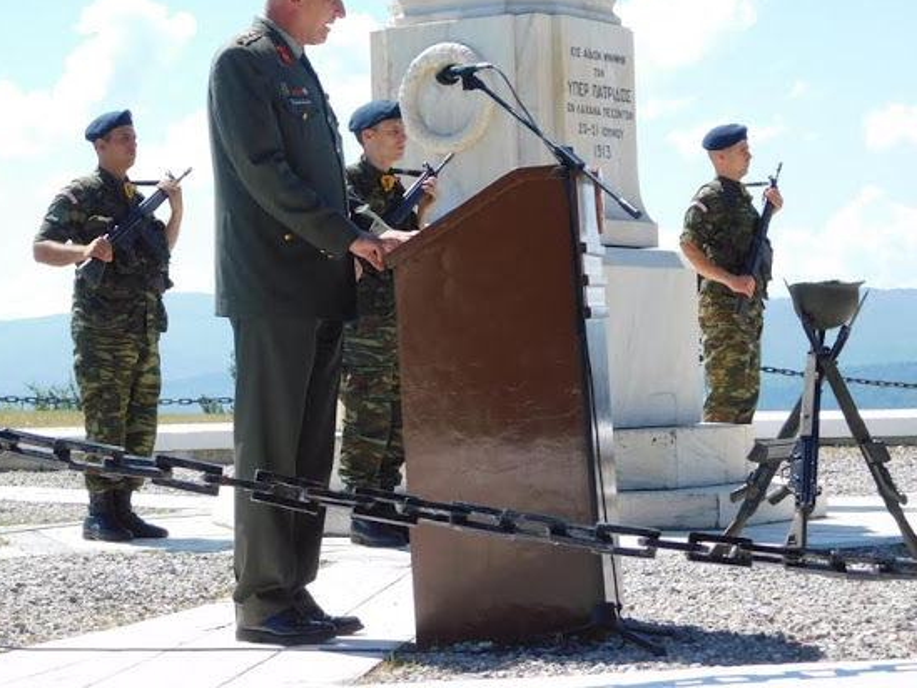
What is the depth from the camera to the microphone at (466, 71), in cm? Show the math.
Edges: (440, 83), (489, 62)
Real size parallel to the image plane ≈ 14.0 cm
Apparent size = √((489 − 440)² + (83 − 62)²) = 53 px
Focal length ≈ 1930 px
Depth = focal length × real size / apparent size = 1930 × 14.0 / 53 = 509.8 cm
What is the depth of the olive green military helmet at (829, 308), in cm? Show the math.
Edges: (787, 288), (863, 282)
Real size parallel to the image plane ≈ 25.9 cm
Apparent size = √((863 − 787)² + (288 − 282)²) = 76 px
Depth = focal length × real size / apparent size = 1930 × 25.9 / 76 = 657.7 cm
